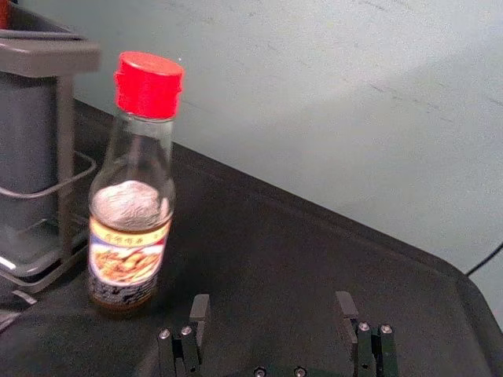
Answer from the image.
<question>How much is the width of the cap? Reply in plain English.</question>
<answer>2.9 centimeters</answer>
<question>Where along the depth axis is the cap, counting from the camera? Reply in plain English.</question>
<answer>About 13.3 centimeters from the camera.</answer>
